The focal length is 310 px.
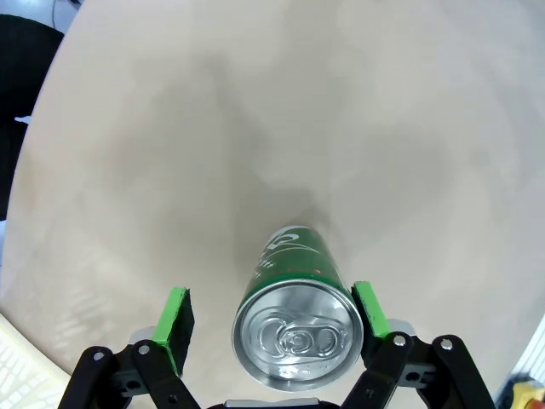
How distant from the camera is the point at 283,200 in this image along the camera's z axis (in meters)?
0.238

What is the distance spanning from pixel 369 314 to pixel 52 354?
369 mm

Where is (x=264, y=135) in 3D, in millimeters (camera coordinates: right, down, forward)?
(-5, -58, 234)

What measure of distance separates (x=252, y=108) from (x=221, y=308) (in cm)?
16.6

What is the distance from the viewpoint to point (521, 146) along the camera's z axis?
0.217 meters

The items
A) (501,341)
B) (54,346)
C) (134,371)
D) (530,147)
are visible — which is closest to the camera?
(134,371)

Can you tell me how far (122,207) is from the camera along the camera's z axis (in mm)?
248

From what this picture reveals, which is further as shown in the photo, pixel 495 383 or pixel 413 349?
pixel 495 383

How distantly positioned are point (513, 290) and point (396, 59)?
246 mm

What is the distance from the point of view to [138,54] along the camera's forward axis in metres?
0.234

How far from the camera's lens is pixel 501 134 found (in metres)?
0.218

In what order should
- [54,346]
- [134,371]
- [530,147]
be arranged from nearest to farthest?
[134,371]
[530,147]
[54,346]

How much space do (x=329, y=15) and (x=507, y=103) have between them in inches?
7.18

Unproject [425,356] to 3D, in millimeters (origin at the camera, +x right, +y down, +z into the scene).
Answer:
(54, 51, 90)

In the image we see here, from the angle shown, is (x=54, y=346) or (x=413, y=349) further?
(x=54, y=346)

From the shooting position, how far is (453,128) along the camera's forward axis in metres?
0.222

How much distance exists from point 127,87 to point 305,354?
0.821 feet

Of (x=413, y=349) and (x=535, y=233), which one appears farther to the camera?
(x=535, y=233)

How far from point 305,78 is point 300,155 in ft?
0.203

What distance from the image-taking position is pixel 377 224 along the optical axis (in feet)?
0.771

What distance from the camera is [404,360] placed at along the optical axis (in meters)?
0.084

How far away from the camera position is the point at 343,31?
221 millimetres

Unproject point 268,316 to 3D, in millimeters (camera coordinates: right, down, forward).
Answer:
(-1, 40, 110)
